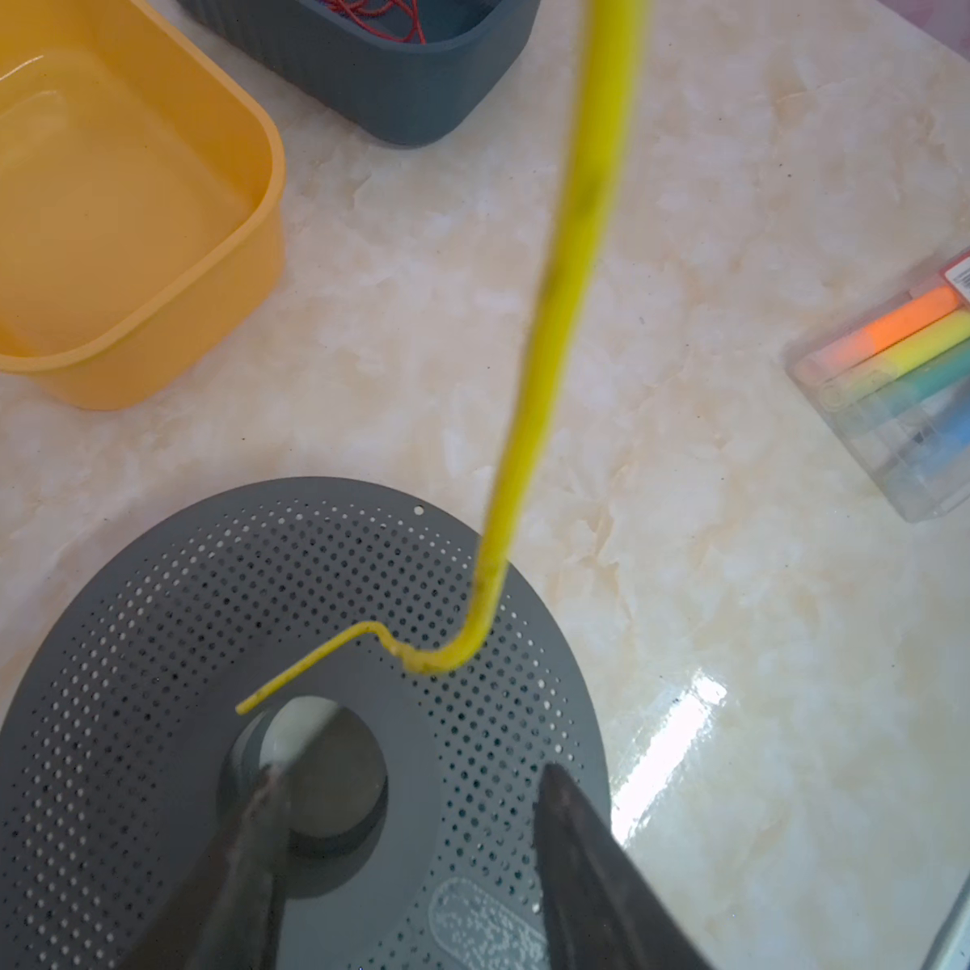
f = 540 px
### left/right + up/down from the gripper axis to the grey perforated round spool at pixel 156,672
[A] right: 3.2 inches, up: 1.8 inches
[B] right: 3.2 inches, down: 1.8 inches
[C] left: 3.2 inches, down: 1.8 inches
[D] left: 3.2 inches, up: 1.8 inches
C

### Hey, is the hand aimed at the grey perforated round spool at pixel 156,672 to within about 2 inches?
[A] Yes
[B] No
B

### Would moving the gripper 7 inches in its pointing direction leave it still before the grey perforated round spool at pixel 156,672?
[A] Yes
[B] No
B

